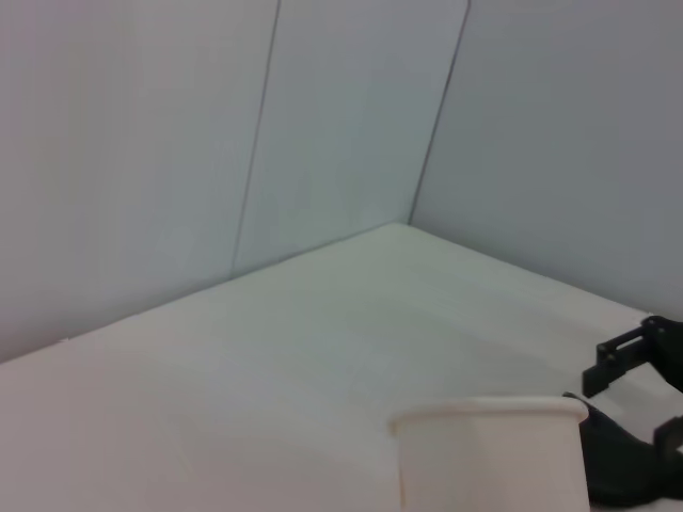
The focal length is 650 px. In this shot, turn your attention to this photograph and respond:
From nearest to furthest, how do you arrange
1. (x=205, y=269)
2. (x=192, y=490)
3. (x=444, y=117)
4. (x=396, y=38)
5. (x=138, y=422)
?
(x=192, y=490) → (x=138, y=422) → (x=205, y=269) → (x=396, y=38) → (x=444, y=117)

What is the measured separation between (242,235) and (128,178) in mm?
152

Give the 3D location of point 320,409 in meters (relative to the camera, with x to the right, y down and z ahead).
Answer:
(-0.009, 0.099, 0.431)

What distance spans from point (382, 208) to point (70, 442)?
0.533 metres

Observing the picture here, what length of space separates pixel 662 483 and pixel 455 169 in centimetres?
51.0

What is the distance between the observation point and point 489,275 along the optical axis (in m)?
0.765

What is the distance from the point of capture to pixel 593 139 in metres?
0.756

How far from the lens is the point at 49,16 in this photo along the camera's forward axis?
13.72 inches

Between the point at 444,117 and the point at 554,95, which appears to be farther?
the point at 444,117

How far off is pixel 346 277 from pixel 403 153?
0.735ft

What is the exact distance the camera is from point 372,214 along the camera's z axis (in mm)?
798

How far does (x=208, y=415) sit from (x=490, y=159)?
0.553m

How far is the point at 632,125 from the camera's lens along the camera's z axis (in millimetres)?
735

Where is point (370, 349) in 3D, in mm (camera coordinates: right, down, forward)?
(29, 73, 524)

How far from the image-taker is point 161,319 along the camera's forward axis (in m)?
0.491

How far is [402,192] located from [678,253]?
1.075 ft

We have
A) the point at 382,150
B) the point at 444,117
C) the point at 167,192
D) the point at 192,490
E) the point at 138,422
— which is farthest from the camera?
the point at 444,117

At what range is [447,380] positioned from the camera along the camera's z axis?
0.507 metres

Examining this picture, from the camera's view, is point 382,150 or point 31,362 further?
point 382,150

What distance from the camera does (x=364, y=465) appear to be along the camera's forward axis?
1.269ft

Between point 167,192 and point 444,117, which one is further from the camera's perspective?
point 444,117

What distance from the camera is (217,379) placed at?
43.5cm

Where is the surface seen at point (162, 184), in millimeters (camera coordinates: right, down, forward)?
(-123, -54, 467)
